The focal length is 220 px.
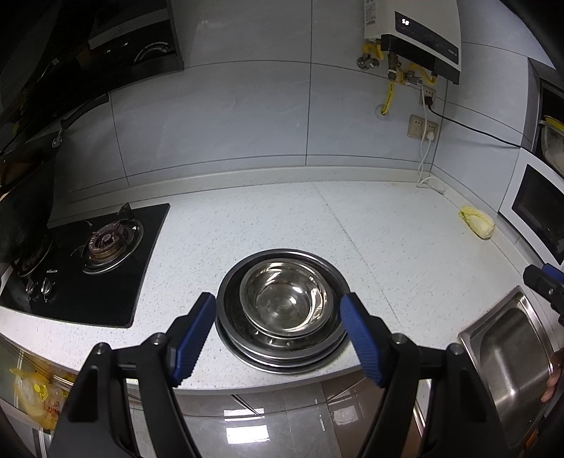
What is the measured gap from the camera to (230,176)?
61.8cm

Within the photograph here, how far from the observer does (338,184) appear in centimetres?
66.6

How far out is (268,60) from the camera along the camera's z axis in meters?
0.429

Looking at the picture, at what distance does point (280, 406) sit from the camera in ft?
2.479

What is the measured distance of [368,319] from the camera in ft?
0.286

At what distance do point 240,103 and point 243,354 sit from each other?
0.575 meters

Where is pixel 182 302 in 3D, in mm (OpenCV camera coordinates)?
(-161, 107, 324)

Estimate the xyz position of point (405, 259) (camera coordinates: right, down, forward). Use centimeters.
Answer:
(26.7, 4.6, 40.3)

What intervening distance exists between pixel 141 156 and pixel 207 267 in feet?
1.422

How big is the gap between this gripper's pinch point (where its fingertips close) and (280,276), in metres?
0.204

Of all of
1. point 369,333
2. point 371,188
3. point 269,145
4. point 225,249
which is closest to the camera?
point 369,333

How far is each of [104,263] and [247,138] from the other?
49.7cm

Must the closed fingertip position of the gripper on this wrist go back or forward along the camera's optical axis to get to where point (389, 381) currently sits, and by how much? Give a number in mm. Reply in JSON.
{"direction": "back", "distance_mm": 74}

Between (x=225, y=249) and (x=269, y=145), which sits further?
(x=269, y=145)

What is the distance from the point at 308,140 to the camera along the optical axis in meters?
0.602

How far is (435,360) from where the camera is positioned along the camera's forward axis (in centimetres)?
6.1

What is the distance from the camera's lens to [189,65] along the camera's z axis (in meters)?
0.394

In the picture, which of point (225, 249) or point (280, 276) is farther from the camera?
point (225, 249)

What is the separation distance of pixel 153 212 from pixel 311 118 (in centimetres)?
52.4

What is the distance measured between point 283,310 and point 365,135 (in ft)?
1.976

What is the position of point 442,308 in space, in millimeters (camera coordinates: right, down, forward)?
(301, 129, 301)

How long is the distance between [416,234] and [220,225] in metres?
0.485

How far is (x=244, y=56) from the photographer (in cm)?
41.1

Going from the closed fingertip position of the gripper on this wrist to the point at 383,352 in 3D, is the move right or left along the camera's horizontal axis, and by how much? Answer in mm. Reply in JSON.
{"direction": "right", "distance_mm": 39}

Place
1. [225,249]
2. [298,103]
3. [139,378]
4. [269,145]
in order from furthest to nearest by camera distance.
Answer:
[269,145]
[298,103]
[225,249]
[139,378]

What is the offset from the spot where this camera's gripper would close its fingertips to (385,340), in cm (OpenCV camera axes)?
(4.3, 0.7, -5.8)

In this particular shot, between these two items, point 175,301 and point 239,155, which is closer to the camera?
point 175,301
